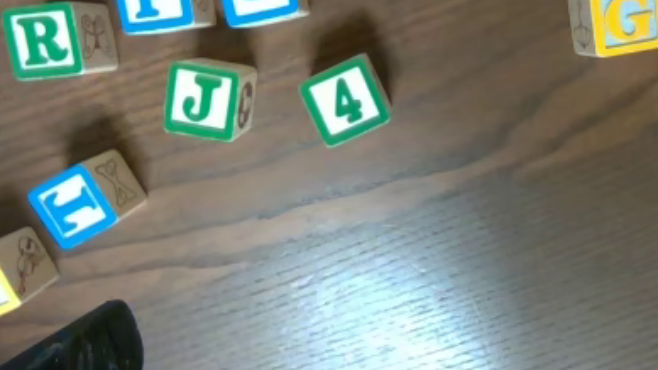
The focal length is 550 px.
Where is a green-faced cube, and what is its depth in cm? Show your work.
Location: (61, 39)
Endpoints: (56, 4), (65, 77)
Apparent size = sqrt((65 - 56)^2 + (77 - 4)^2) = 74 px
True size ≈ 3.0 cm
Depth = focal length * true size / apparent size = 550 * 3.0 / 74 = 22.3 cm
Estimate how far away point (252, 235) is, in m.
0.27
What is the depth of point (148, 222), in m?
0.27
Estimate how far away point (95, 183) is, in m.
0.24
